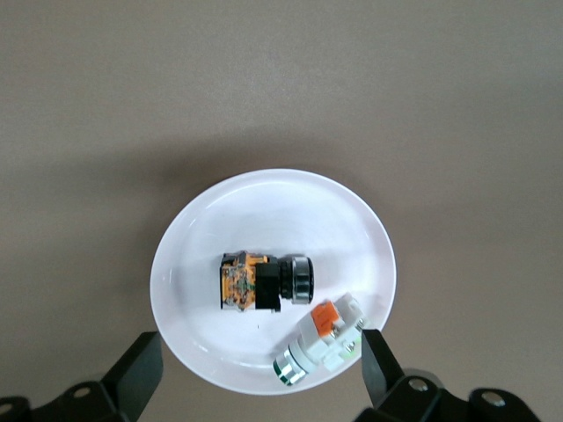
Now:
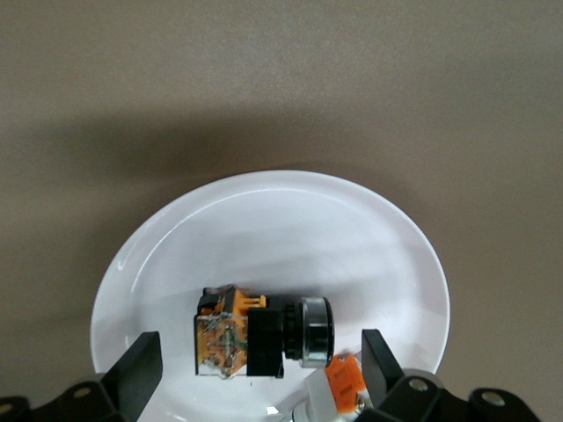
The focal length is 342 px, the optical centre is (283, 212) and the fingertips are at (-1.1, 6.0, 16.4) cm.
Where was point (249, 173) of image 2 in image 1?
[252, 172]
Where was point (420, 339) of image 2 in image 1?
[378, 290]
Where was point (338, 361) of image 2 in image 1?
[320, 307]
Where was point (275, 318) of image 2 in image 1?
[274, 269]
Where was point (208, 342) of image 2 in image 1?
[229, 285]
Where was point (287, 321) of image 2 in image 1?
[282, 272]
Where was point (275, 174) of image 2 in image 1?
[271, 172]
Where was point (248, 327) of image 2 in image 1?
[255, 274]
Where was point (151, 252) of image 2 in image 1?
[187, 229]
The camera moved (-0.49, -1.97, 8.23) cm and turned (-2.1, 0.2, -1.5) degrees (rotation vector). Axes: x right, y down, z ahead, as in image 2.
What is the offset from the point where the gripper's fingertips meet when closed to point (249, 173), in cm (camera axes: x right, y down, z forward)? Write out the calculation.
In image 1: (252, 172)
Lens distortion: small
With the camera's turn undone = (252, 172) rotated by (2.1, -0.2, 1.5) degrees = (252, 158)
Parallax in y = 158 - 173 = -15 px
Pixels from centre = 158 - 212 = -54 px
Depth = (focal length * move down - pixels from centre * move ahead) / parallax = (342 * (-1.97) - (-54) * 8.23) / (-15) = (-673.74 - (-444.42)) / (-15) = -229.32 / (-15) = 15.3 cm
Right of the camera = (x - centre x) * depth / focal length = (249 - 283) * 15.3 / 342 = -1.5 cm
Down from the camera = (y - centre y) * depth / focal length = (173 - 212) * 15.3 / 342 = -1.7 cm
Offset = (right, down, depth) - fingertips = (-1.5, -1.7, 15.3) - (-1.1, 6.0, 16.4) = (-0.4, -7.7, -1.1) cm
Between the fingers? no
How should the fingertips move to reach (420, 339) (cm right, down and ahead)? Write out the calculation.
In image 1: (378, 290)
Lens distortion: small
With the camera's turn undone = (378, 290) rotated by (2.1, -0.2, 1.5) degrees = (374, 279)
Parallax in y = 279 - 339 = -60 px
Pixels from centre = 279 - 212 = 67 px
Depth = (focal length * move down - pixels from centre * move ahead) / parallax = (342 * (-1.97) - 67 * 8.23) / (-60) = (-673.74 - 551.41) / (-60) = -1225.15 / (-60) = 20.4 cm
Right of the camera ~ 8.2 cm
Down from the camera ~ 7.7 cm
Offset = (right, down, depth) - fingertips = (8.2, 7.7, 20.4) - (-1.1, 6.0, 16.4) = (9.3, 1.7, 4.0) cm
Between the fingers? no
